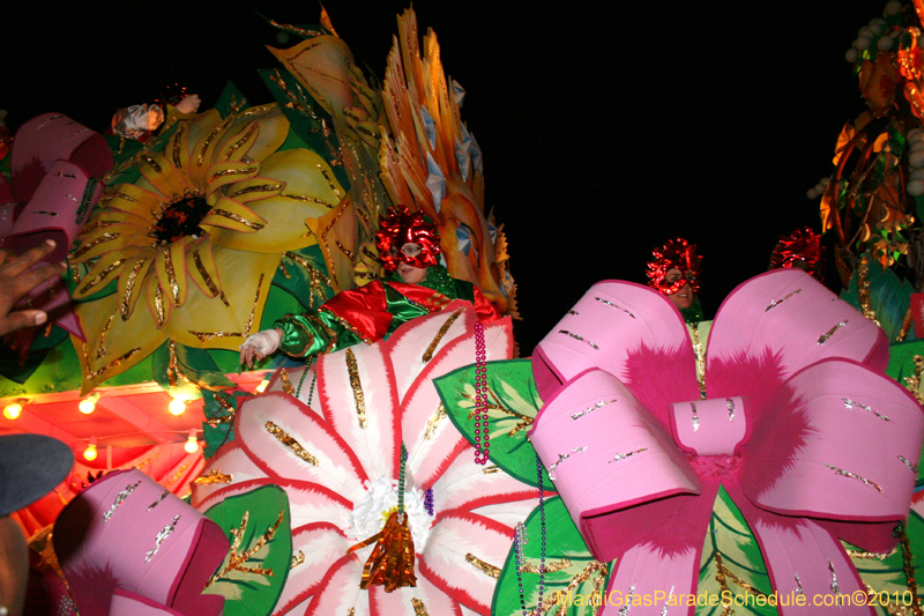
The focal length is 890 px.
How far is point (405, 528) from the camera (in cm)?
284.7
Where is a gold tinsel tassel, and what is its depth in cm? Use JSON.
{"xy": [389, 556], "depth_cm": 279.5}
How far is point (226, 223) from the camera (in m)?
4.05
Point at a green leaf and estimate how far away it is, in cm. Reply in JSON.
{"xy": [500, 413], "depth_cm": 284.4}
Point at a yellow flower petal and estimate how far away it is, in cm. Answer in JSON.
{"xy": [220, 316], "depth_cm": 391.9}
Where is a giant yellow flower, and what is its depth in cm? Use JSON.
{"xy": [195, 238], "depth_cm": 416.3}
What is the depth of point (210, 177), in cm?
430.9
